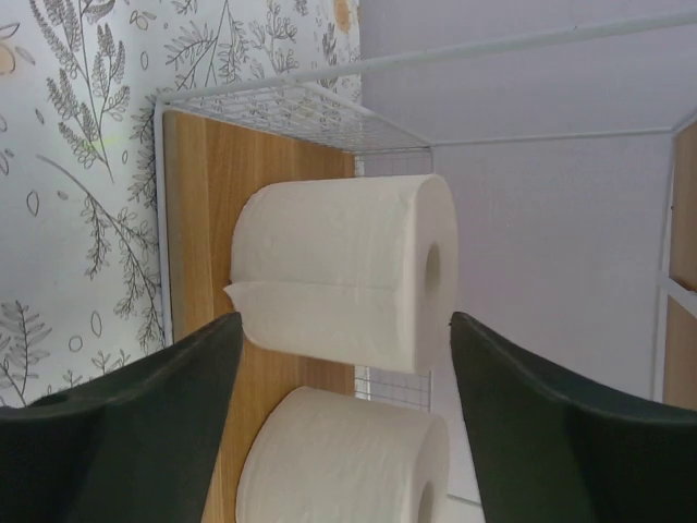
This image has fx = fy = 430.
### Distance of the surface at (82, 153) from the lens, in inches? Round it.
7 inches.

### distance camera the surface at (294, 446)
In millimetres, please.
254 millimetres.

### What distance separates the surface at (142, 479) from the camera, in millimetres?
77 millimetres.

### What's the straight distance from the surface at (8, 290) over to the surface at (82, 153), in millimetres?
61 millimetres.

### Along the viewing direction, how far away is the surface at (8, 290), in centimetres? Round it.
15 centimetres.

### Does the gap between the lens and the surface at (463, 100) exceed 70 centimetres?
No.

